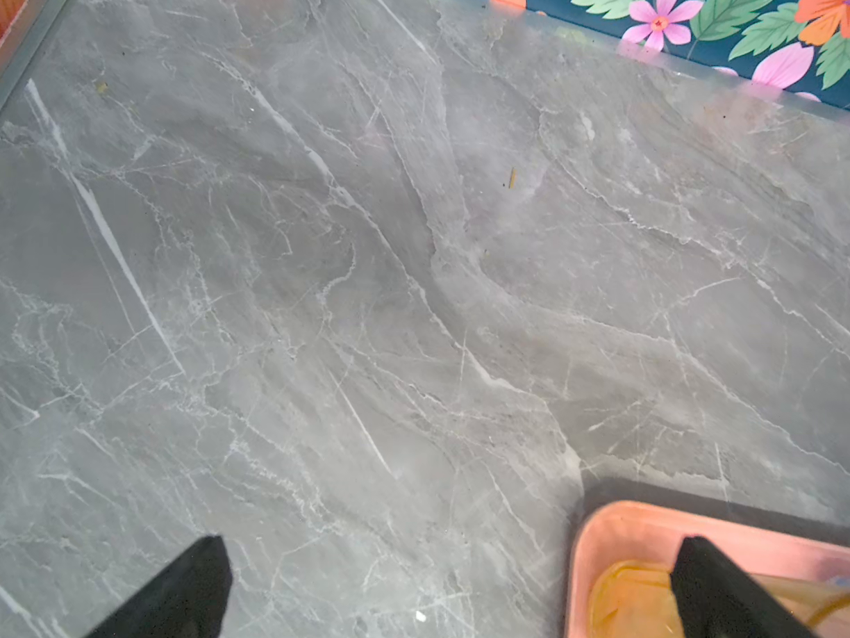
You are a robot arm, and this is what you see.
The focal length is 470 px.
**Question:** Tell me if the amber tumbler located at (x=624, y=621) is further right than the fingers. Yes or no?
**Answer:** Yes

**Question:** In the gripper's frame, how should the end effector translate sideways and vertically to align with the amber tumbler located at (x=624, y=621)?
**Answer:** Right by 0.091 m; down by 0.166 m

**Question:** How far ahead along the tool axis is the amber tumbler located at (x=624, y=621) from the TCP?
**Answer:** Approx. 0.087 m

